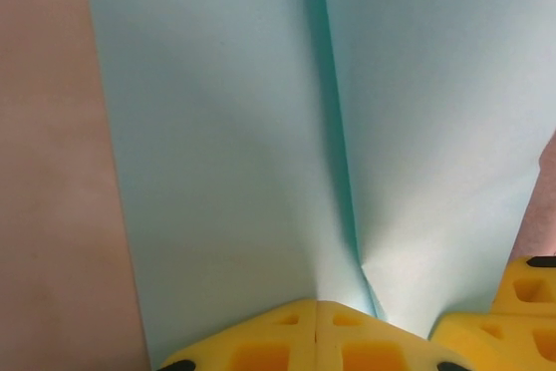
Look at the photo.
* **offset from gripper axis to the sheet @ (220, 134) (millimeters):** left by 15, then up by 52
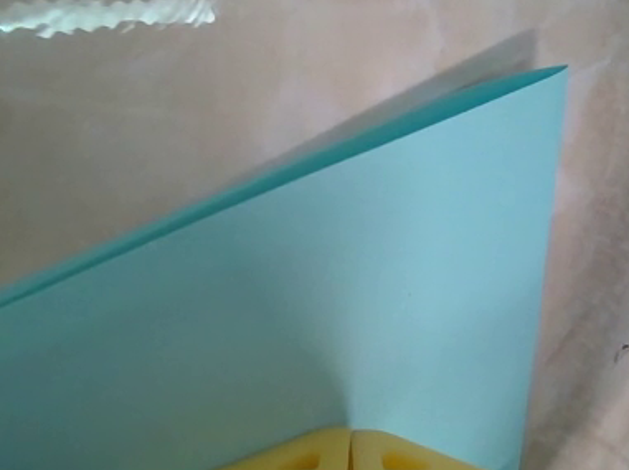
* **offset from gripper axis to the flat doubled sheet @ (260, 319) (millimeters):** left by 11, then up by 29
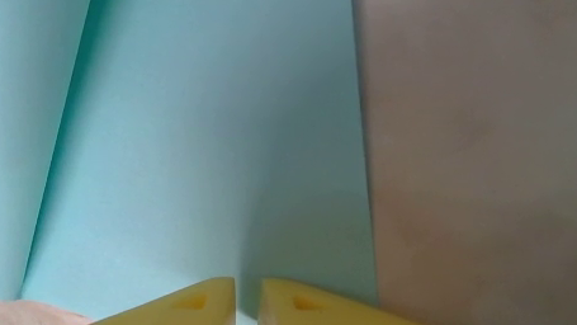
* **offset from gripper axis to the paper @ (213, 94) (millimeters):** left by 7, then up by 40
